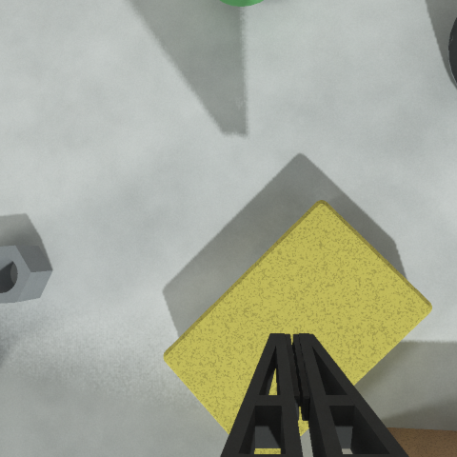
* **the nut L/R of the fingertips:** Left
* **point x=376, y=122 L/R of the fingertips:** Right
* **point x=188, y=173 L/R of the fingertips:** Left
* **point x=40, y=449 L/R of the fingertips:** Left
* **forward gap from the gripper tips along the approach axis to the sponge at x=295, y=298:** 53 mm
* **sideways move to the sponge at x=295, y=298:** Right 7 mm
